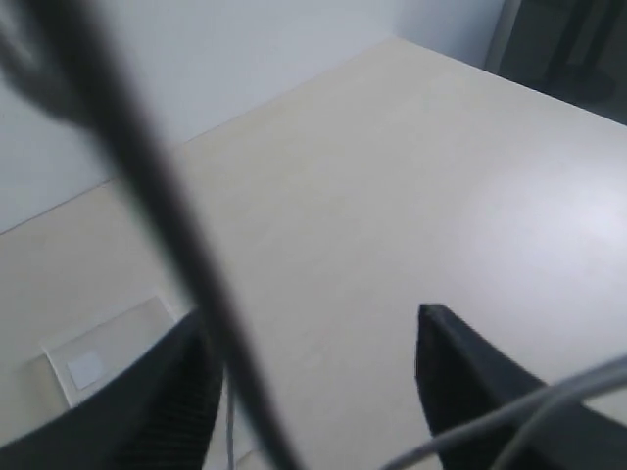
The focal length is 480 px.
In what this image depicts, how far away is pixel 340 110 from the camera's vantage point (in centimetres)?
77.1

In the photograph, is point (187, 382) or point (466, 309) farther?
point (466, 309)

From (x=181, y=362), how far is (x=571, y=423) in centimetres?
6.4

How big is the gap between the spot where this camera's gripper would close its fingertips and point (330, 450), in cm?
31.6

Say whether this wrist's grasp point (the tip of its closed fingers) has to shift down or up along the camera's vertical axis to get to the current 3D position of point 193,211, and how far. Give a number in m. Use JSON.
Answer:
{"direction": "up", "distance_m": 0.033}

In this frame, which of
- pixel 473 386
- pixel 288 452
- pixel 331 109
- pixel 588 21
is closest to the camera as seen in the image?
pixel 473 386

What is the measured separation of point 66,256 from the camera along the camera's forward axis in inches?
20.63

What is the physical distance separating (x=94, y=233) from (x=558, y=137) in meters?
0.669

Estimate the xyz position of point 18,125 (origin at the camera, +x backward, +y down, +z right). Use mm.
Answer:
(-495, -88, -298)

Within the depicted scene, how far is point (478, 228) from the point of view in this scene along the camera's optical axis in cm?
58.8

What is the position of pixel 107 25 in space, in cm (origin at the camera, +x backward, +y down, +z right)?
(-50.9, -19.5, -21.4)

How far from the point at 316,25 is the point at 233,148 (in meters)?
0.257

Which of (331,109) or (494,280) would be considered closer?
(494,280)

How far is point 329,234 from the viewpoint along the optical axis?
22.36 inches

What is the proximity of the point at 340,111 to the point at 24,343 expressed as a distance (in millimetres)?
528

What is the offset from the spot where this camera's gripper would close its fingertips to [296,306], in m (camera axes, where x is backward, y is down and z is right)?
(-0.371, 0.064, -0.018)

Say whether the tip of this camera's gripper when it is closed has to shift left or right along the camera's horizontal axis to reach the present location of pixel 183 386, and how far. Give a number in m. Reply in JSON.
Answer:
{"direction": "left", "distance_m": 0.026}

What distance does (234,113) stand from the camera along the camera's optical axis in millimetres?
731

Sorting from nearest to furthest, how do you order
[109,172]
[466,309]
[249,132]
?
[466,309] → [109,172] → [249,132]

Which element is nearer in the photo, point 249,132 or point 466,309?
point 466,309

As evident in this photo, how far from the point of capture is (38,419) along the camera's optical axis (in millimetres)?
397

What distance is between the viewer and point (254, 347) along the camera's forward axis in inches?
17.91

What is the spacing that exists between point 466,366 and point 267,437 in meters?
0.353

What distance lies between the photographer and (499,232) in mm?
585

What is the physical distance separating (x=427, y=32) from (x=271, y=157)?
61.2 centimetres

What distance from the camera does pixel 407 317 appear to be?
48.8 centimetres

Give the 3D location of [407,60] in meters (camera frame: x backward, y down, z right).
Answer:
(-0.911, -0.287, 0.179)
